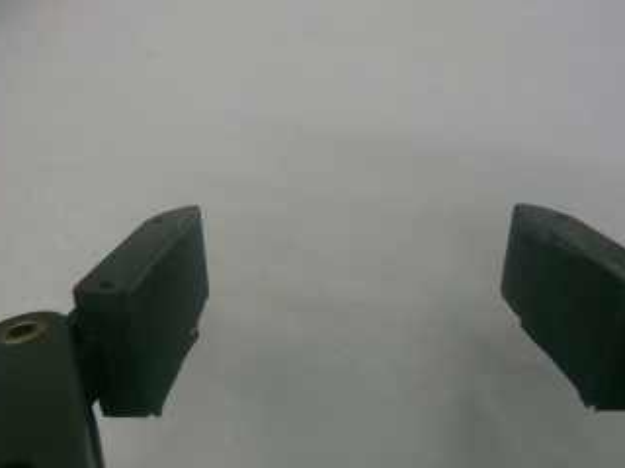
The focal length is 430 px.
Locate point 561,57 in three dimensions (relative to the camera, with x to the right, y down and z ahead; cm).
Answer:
(10.6, -7.5, 17.6)

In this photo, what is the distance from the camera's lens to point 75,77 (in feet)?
0.604

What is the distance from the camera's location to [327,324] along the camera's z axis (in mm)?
126

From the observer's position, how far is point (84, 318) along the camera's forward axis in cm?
6.7

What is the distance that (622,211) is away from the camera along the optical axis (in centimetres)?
13.9

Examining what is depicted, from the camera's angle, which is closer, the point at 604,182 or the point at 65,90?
the point at 604,182

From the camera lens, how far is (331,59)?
17.9 cm

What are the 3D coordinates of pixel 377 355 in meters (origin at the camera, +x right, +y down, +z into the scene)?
(0.019, 0.035, 0.120)

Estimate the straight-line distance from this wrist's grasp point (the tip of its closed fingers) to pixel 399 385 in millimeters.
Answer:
37

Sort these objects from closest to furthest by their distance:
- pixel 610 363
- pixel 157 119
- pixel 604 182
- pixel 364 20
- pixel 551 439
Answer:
pixel 610 363 < pixel 551 439 < pixel 604 182 < pixel 157 119 < pixel 364 20

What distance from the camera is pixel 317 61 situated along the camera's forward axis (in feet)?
0.588

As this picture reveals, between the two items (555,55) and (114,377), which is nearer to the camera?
(114,377)

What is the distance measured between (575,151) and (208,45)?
0.156 metres

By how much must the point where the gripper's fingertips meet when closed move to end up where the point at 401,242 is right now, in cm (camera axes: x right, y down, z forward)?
(1.7, -0.4, 2.5)

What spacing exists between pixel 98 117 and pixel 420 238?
13.4 cm

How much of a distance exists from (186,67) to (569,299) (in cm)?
16.9

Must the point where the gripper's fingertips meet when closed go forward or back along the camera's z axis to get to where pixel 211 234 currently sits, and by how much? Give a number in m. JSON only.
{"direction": "forward", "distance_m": 0.029}

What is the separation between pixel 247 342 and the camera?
4.90 inches

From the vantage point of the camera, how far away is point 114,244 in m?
0.141

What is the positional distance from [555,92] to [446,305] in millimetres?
105

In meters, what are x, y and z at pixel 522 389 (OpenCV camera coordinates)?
(0.057, 0.042, 0.114)

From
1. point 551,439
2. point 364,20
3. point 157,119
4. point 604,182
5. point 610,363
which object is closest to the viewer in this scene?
point 610,363

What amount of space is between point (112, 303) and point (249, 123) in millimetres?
112

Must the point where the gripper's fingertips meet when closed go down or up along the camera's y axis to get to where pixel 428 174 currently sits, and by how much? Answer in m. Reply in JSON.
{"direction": "up", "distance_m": 0.028}

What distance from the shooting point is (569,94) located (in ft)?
0.542

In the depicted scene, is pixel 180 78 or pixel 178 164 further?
pixel 180 78
